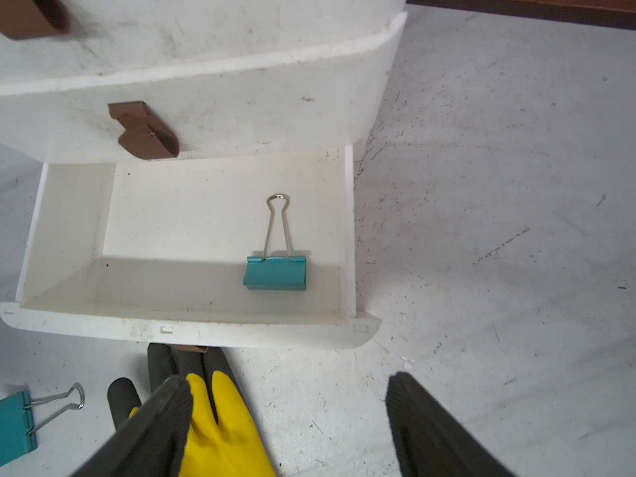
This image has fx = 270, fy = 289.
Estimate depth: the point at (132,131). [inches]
~5.4 in
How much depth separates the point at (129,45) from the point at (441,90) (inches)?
~7.0 in
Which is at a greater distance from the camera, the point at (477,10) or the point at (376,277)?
the point at (477,10)
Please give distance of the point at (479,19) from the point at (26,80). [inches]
~14.6 in
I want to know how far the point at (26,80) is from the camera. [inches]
~4.5 in
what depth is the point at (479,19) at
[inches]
~11.5 in
